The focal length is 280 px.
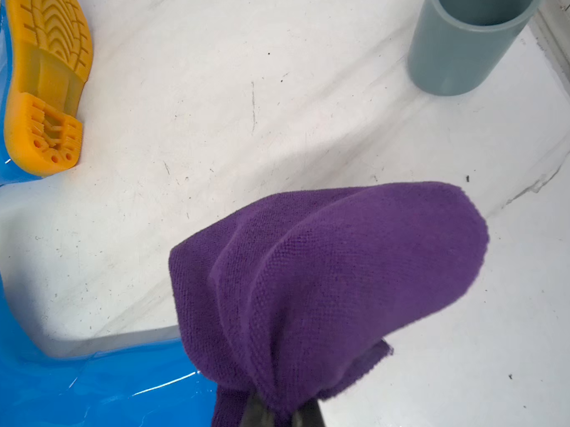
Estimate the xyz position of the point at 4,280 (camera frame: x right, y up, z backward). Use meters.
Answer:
(-0.308, -0.069, -0.302)

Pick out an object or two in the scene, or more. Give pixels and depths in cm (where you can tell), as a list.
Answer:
- bunched purple cloth (327, 279)
- grey-blue cup (473, 32): 20.4 cm

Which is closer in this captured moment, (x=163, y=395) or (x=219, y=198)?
(x=163, y=395)

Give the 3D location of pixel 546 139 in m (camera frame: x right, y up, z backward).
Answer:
(0.230, 0.060, -0.247)

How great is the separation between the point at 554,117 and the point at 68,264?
1.607ft

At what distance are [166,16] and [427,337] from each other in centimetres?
44.7

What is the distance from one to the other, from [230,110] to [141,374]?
254 mm

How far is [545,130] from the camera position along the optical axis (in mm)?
249

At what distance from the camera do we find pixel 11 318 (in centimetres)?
26.1

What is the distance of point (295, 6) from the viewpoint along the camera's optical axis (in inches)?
13.17

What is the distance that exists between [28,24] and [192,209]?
254 mm

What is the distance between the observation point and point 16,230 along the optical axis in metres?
0.317

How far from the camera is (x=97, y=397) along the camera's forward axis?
0.771 feet

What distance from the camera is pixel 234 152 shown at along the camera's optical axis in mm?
296

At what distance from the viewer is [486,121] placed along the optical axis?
0.260 meters

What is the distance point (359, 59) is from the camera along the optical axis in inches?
11.84

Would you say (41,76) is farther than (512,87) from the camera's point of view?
Yes

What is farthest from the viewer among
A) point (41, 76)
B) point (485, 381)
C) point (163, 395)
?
point (41, 76)
